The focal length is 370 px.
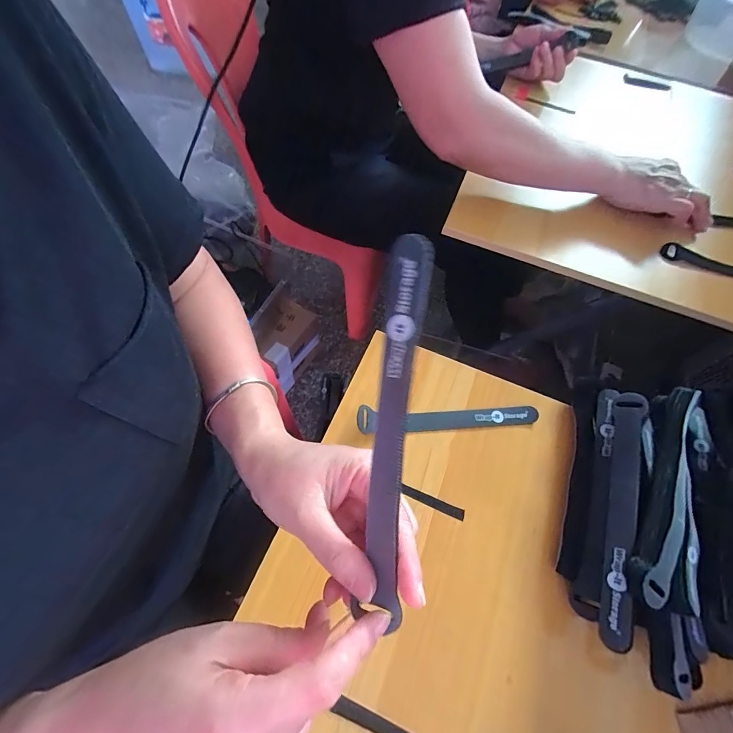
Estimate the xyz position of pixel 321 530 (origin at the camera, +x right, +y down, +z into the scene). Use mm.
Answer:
(-24, 88, 200)

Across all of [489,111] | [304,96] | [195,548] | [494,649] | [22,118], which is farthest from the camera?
[304,96]

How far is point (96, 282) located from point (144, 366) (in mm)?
47

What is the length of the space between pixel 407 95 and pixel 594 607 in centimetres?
56.8

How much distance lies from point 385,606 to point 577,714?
23.4 cm

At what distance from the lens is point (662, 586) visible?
0.888 ft

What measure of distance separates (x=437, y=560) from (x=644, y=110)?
3.757 ft

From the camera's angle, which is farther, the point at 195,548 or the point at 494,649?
the point at 195,548

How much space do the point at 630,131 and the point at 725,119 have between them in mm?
187

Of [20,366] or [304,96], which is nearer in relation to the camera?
[20,366]

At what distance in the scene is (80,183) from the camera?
0.18m

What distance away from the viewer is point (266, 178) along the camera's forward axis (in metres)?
0.76

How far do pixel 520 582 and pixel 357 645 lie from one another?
0.716 feet

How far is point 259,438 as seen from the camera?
0.24 meters

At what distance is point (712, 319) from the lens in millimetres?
472

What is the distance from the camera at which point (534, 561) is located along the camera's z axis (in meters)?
0.34

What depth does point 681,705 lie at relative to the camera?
0.30 metres

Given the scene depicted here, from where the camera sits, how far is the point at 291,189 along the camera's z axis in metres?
0.74

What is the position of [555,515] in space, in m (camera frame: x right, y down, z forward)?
(0.180, 0.142, 0.355)

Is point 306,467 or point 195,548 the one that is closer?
point 306,467

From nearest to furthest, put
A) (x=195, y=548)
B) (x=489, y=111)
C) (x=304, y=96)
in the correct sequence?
(x=195, y=548), (x=489, y=111), (x=304, y=96)

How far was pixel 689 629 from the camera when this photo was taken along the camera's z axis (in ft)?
0.94

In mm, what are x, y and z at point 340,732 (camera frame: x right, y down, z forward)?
(-18, 262, 266)
